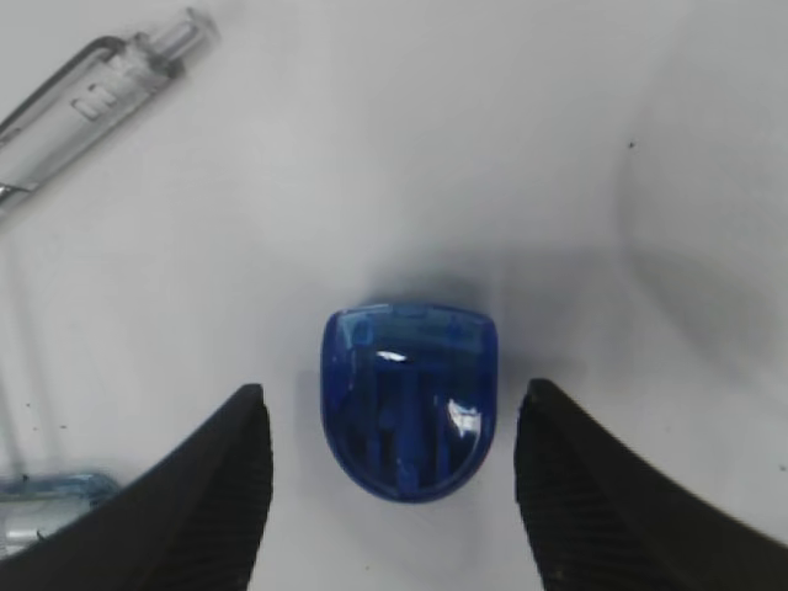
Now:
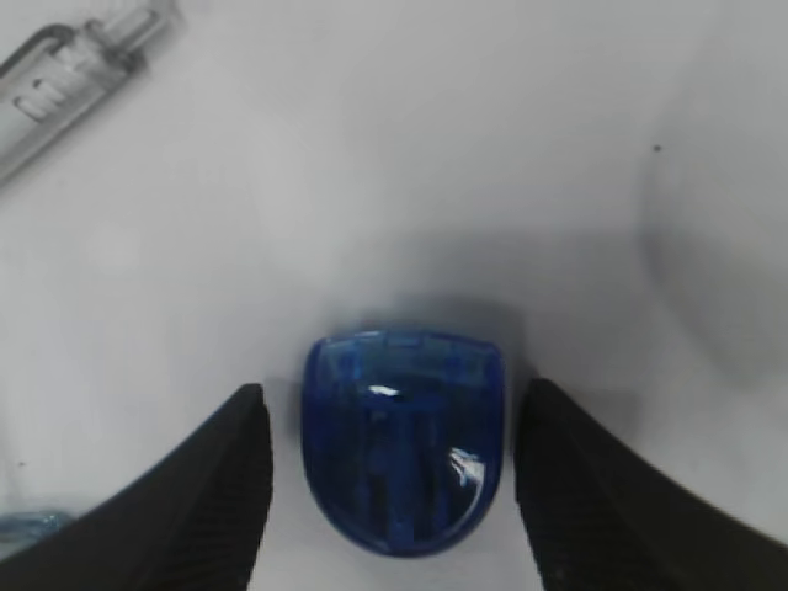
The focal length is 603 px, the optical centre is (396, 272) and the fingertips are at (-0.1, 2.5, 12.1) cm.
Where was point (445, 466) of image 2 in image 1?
[446, 421]
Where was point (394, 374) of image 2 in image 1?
[402, 341]
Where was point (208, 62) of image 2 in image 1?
[240, 70]
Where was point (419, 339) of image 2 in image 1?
[423, 310]
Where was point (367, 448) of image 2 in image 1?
[378, 406]
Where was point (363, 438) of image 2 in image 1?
[375, 398]
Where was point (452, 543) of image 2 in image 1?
[453, 489]
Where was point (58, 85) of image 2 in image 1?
[110, 88]
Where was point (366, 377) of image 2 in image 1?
[377, 343]
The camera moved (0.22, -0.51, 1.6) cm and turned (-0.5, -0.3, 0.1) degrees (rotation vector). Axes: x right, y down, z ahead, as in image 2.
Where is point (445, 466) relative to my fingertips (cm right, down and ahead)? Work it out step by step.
Match in image 1: (446, 421)
Lens distortion: small
Corrected for the turn = (446, 421) rotated by (0.5, 0.3, -0.1) degrees = (449, 415)
Disparity in y = 415 - 466 = -51 px
Pixels from centre = 415 - 272 = 143 px
Depth = (focal length * move down - pixels from centre * move ahead) / disparity = (603 * (-0.51) - 143 * 1.6) / (-51) = (-307.53 - 228.8) / (-51) = -536.33 / (-51) = 10.5 cm
Right of the camera = (x - centre x) * depth / focal length = (445 - 396) * 10.5 / 603 = 0.9 cm
Down from the camera = (y - centre y) * depth / focal length = (466 - 272) * 10.5 / 603 = 3.4 cm
From the fingertips = (right, down, depth) - fingertips = (0.9, 3.4, 10.5) - (-0.1, 2.5, 12.1) = (1.0, 0.9, -1.6) cm
Is that point where the fingertips would close? yes
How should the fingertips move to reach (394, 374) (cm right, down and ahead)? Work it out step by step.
Match in image 1: (402, 341)
Lens distortion: small
Corrected for the turn = (402, 341) rotated by (0.5, 0.3, -0.1) degrees = (405, 336)
Disparity in y = 336 - 374 = -38 px
Pixels from centre = 336 - 272 = 64 px
Depth = (focal length * move down - pixels from centre * move ahead) / disparity = (603 * (-0.51) - 64 * 1.6) / (-38) = (-307.53 - 102.4) / (-38) = -409.93 / (-38) = 10.8 cm
Right of the camera = (x - centre x) * depth / focal length = (394 - 396) * 10.8 / 603 = 0.0 cm
Down from the camera = (y - centre y) * depth / focal length = (374 - 272) * 10.8 / 603 = 1.8 cm
From the fingertips = (right, down, depth) - fingertips = (0.0, 1.8, 10.8) - (-0.1, 2.5, 12.1) = (0.1, -0.7, -1.3) cm
Is that point where the fingertips would close? maybe
